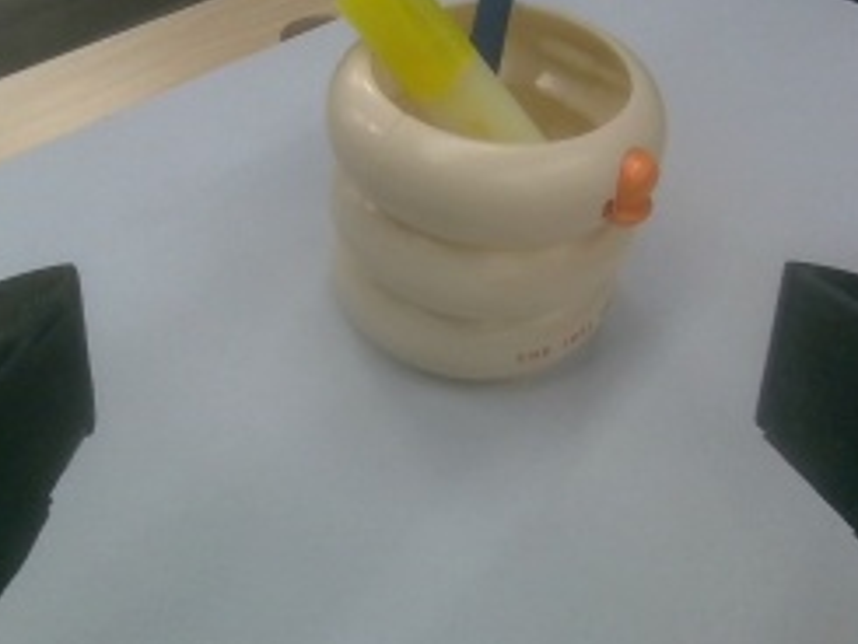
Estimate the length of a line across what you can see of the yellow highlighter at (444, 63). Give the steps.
Actual size: about 2.3 cm
Edges: (408, 92), (471, 42)
Size in pixels = sqrt((471 - 408)^2 + (92 - 42)^2) = 80 px
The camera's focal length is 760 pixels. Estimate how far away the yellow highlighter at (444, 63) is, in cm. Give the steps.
Depth = focal length * actual size / size in pixels = 760 * 2.3 / 80 = 21.8 cm
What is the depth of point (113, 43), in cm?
46.0
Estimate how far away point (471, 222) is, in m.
0.208
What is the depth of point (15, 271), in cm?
30.0
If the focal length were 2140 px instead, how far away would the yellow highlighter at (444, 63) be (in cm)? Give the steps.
Depth = focal length * actual size / size in pixels = 2140 * 2.3 / 80 = 61.5 cm
